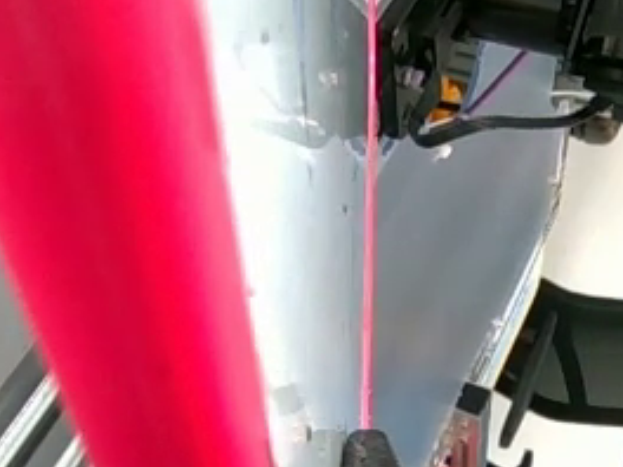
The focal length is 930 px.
pixel column 399, row 298 vs pixel column 541, row 369 nearer	pixel column 399, row 298
estimated depth of pixel column 553, row 359	1.8 m
dist pixel column 602, row 380 to pixel column 15, row 336	1.8 m
how much farther pixel column 617, row 307 is than pixel column 57, row 180	1.6 m
estimated depth of pixel column 602, row 380	1.9 m
distance pixel column 617, row 307 to pixel column 399, row 298	1.2 m
Euclidean pixel column 57, row 180–pixel column 553, row 359	1.8 m
